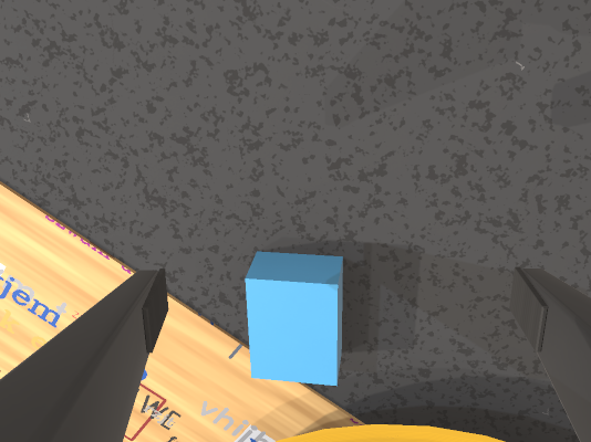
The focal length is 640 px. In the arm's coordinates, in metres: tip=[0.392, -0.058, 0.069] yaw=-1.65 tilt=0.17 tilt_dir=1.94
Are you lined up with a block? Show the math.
Block: at (294, 317)
Where the gripper would land: (356, 187)
Offset right in the picture ≈ -0.019 m
Offset up in the picture ≈ -0.046 m
Picture right, in the arm's axes = (cos(yaw), sin(yaw)) = (cos(-1.65), sin(-1.65)) = (-0.079, -0.997)
Picture up, in the arm's axes = (-sin(yaw), cos(yaw)) = (0.997, -0.079)
Move = offset right × picture right + offset up × picture up = -0.019 × (-0.079, -0.997) + (-0.046) × (0.997, -0.079) = (-0.044, 0.023) m
Goal = tip + move = (0.392, -0.058) + (-0.044, 0.023) = (0.348, -0.035) m
Length of the move = √((-0.044)² + 0.023²) = 0.050 m
Lined up (within 0.02 m)? 0.050 ≥ 0.02, so no
